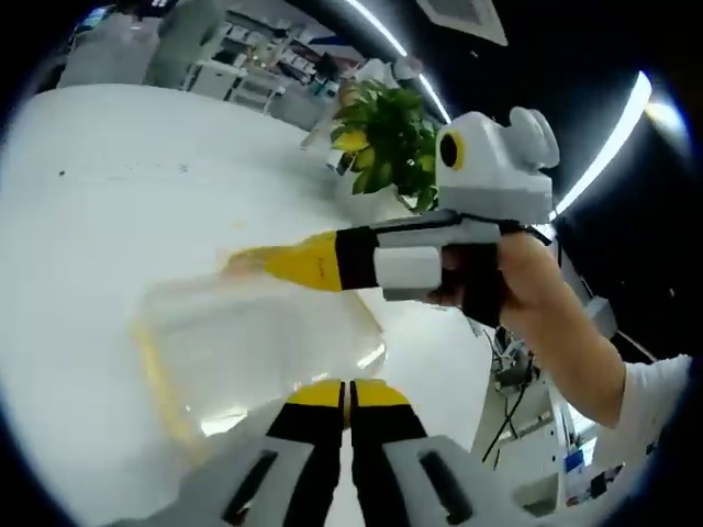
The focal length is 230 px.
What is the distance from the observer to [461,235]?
105 mm

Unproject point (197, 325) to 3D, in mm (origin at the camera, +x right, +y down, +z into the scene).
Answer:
(-129, 45, 164)

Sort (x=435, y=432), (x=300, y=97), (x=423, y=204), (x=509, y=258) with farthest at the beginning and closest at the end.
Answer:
(x=300, y=97), (x=423, y=204), (x=435, y=432), (x=509, y=258)

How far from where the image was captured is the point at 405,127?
35.0 centimetres

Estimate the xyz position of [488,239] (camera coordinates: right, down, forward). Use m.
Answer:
(0.071, -0.017, 0.102)

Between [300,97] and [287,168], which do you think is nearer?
[287,168]

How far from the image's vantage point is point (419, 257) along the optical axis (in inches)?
3.89

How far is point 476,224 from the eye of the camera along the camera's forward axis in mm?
105

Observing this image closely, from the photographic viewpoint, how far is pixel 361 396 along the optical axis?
94mm

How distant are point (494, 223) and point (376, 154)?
34.6 centimetres

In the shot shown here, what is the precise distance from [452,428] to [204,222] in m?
0.46

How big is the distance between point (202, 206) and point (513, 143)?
0.32 m

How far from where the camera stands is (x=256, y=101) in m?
2.01

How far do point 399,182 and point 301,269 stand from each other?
1.318 feet

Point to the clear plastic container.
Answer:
(258, 335)

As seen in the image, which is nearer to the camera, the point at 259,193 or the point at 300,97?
the point at 259,193

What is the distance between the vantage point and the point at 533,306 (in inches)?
4.20

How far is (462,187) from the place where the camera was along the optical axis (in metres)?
0.12

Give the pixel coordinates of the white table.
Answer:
(110, 209)
